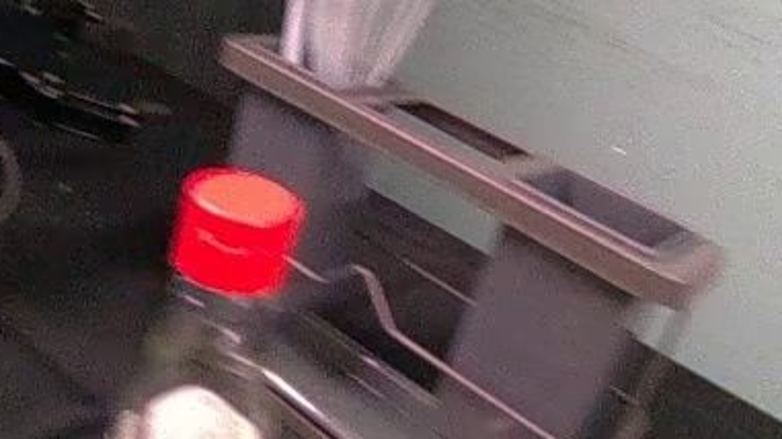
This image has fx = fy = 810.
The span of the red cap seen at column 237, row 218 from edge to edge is 3.1 cm.
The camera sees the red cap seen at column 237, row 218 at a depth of 20.0 cm.
